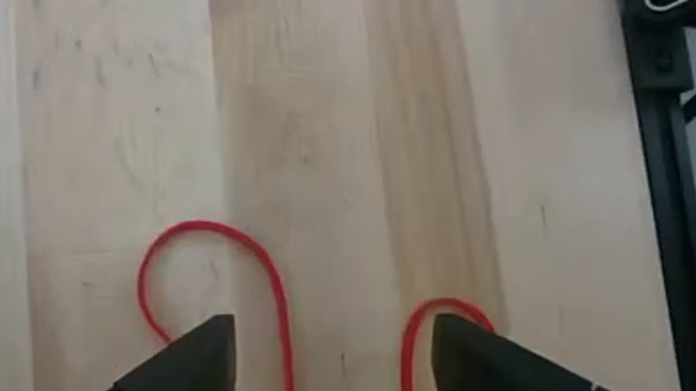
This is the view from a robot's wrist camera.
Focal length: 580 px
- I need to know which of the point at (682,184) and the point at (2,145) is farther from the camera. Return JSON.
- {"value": "point at (682,184)"}
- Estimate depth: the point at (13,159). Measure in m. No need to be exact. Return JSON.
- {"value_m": 0.12}
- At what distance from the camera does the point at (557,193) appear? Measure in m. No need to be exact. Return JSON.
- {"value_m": 0.18}
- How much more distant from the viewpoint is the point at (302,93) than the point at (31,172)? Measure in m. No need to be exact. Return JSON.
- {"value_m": 0.03}
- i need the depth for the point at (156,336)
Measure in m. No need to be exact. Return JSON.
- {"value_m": 0.13}
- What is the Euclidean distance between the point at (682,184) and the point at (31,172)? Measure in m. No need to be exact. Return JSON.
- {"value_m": 0.19}
